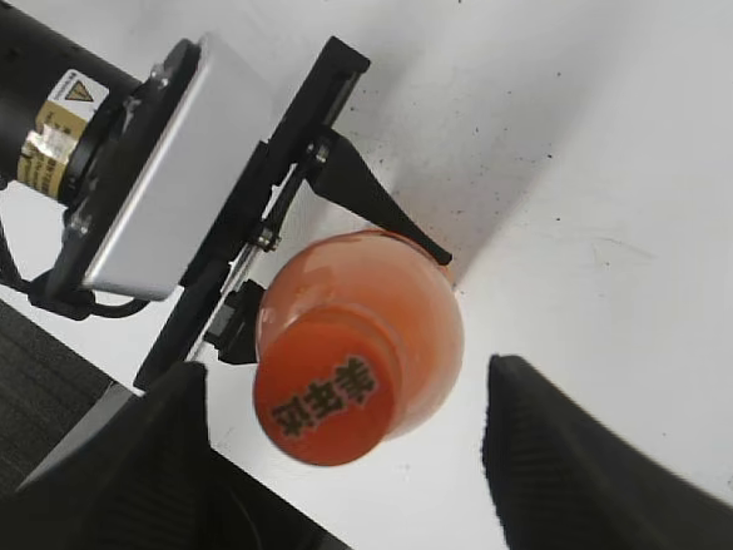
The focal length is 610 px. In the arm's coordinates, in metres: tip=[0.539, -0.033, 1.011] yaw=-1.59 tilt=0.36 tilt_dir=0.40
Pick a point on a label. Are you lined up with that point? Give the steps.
Label: at (77, 97)
Going straight down, the gripper lands at: (347, 406)
Error right in the image ≈ -0.105 m
Error up in the image ≈ 0.078 m
Image right, in the arm's axes = (cos(yaw), sin(yaw)) = (cos(-1.59), sin(-1.59)) = (-0.019, -1.000)
Image up, in the arm's axes = (-sin(yaw), cos(yaw)) = (1.000, -0.019)
Move = error right * image right + error up * image up = -0.105 * (-0.019, -1.000) + 0.078 * (1.000, -0.019) = (0.080, 0.104) m
Target = tip + move = (0.539, -0.033) + (0.080, 0.104) = (0.619, 0.071) m
Distance to move = sqrt(0.080^2 + 0.104^2) = 0.131 m
Lined up (within 0.02 m)? 0.131 >= 0.02, so no
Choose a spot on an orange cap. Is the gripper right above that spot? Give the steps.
Orange cap: at (327, 376)
Going straight down, the gripper lands at: (347, 406)
Error right in the image ≈ -0.004 m
Error up in the image ≈ 0.007 m
Image right, in the arm's axes = (cos(yaw), sin(yaw)) = (cos(-1.59), sin(-1.59)) = (-0.019, -1.000)
Image up, in the arm's axes = (-sin(yaw), cos(yaw)) = (1.000, -0.019)
Move = error right * image right + error up * image up = -0.004 * (-0.019, -1.000) + 0.007 * (1.000, -0.019) = (0.007, 0.004) m
Target = tip + move = (0.539, -0.033) + (0.007, 0.004) = (0.546, -0.029) m
Distance to move = sqrt(0.007^2 + 0.004^2) = 0.008 m
Lined up (within 0.02 m)? 0.008 < 0.02, so yes
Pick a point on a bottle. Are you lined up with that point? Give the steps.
Bottle: at (360, 322)
Going straight down, the gripper lands at: (347, 406)
Error right in the image ≈ 0.002 m
Error up in the image ≈ 0.016 m
Image right, in the arm's axes = (cos(yaw), sin(yaw)) = (cos(-1.59), sin(-1.59)) = (-0.019, -1.000)
Image up, in the arm's axes = (-sin(yaw), cos(yaw)) = (1.000, -0.019)
Move = error right * image right + error up * image up = 0.002 * (-0.019, -1.000) + 0.016 * (1.000, -0.019) = (0.016, -0.002) m
Target = tip + move = (0.539, -0.033) + (0.016, -0.002) = (0.555, -0.035) m
Distance to move = sqrt(0.016^2 + (-0.002)^2) = 0.016 m
Lined up (within 0.02 m)? 0.016 < 0.02, so yes
